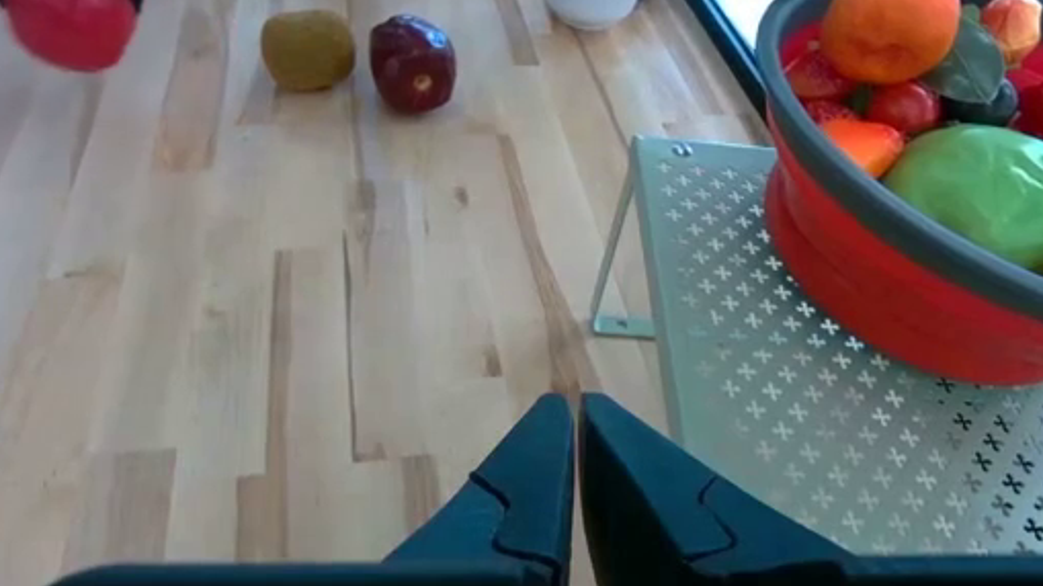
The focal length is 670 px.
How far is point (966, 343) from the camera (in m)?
0.215
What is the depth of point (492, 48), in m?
0.598
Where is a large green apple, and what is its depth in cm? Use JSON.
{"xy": [990, 179], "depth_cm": 20.9}
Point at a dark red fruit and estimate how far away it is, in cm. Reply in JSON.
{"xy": [818, 82], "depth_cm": 25.7}
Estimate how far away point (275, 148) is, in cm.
48.5
